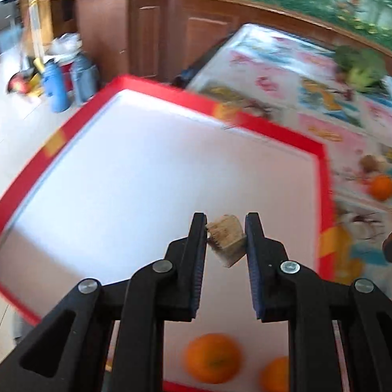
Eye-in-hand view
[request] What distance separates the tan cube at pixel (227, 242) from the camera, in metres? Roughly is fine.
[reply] 0.10 metres
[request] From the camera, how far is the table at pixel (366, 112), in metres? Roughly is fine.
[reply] 0.41 metres
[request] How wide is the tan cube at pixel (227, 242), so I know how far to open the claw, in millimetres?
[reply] 17 millimetres
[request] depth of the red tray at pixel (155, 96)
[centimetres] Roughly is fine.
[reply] 28 centimetres
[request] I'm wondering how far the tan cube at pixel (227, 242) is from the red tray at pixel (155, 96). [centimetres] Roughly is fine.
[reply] 22 centimetres
